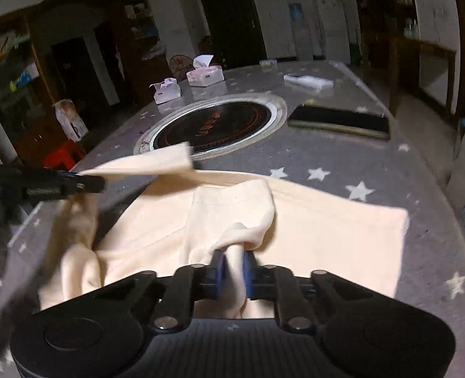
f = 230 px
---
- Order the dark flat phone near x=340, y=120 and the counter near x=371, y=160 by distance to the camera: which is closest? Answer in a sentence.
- Of the dark flat phone near x=340, y=120 and the counter near x=371, y=160, the camera is closer to the counter.
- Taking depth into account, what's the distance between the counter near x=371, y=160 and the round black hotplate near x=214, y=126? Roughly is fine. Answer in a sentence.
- The real-world distance between the counter near x=371, y=160 and the round black hotplate near x=214, y=126 is approximately 28cm.
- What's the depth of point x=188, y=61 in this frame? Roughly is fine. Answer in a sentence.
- Point x=188, y=61 sits 364cm from the camera.
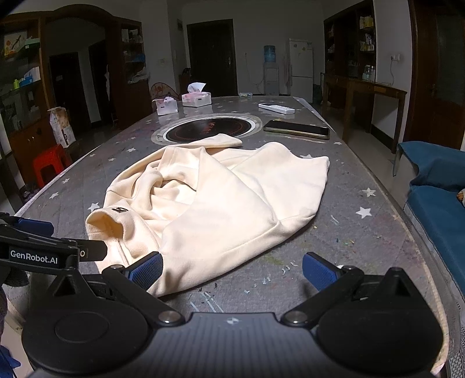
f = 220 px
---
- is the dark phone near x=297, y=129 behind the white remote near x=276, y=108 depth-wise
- no
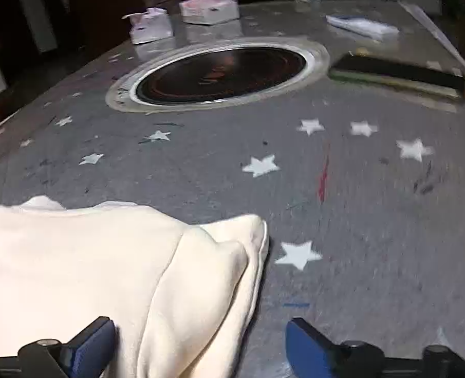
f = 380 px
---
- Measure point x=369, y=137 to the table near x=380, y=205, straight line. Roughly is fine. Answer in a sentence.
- The actual distance between point x=369, y=137 and the table near x=380, y=205 is close to 9cm.
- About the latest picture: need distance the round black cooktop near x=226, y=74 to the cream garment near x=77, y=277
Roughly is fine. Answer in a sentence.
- The cream garment near x=77, y=277 lies at a distance from the round black cooktop near x=226, y=74 of about 39cm.
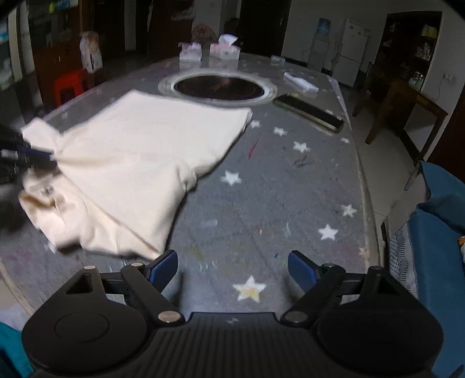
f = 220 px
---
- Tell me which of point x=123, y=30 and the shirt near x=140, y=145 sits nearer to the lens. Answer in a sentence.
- Of the two, point x=123, y=30 and the shirt near x=140, y=145, the one nearest the camera is the shirt near x=140, y=145.
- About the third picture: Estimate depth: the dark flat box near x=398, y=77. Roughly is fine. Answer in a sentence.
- The camera is separated from the dark flat box near x=398, y=77 by 39cm.
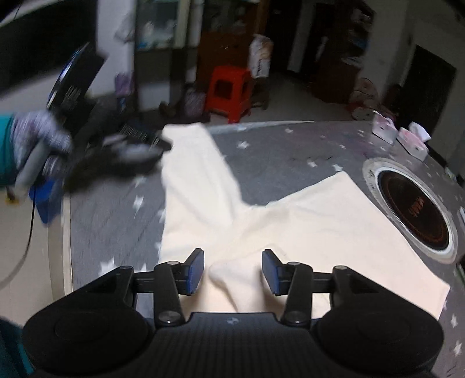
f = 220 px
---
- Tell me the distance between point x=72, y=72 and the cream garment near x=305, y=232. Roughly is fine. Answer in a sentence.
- A straight line from point x=72, y=72 to the cream garment near x=305, y=232 would be 31cm long.
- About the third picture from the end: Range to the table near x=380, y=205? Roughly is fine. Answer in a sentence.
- The camera sees the table near x=380, y=205 at a depth of 24cm.
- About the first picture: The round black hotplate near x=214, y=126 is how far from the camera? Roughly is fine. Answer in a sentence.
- Along the camera's viewing axis, the round black hotplate near x=214, y=126 is 42cm out.
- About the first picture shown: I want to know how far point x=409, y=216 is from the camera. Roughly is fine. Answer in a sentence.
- The distance from the camera to point x=409, y=216 comes out to 17cm.
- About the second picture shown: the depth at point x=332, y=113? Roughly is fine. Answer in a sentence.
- The estimated depth of point x=332, y=113 from the camera is 341cm.
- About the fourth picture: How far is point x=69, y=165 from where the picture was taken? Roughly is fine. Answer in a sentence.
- The image puts point x=69, y=165 at a depth of 23cm.
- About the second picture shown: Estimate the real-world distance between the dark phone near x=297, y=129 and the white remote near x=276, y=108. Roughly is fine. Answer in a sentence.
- Measured point to point, the dark phone near x=297, y=129 and the white remote near x=276, y=108 are 23cm apart.
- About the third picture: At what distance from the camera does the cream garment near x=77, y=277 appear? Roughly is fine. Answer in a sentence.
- From the look of it, the cream garment near x=77, y=277 is 18cm from the camera.
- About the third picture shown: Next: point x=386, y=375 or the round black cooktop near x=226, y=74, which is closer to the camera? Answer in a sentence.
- For point x=386, y=375 versus the round black cooktop near x=226, y=74, closer to the camera is point x=386, y=375.
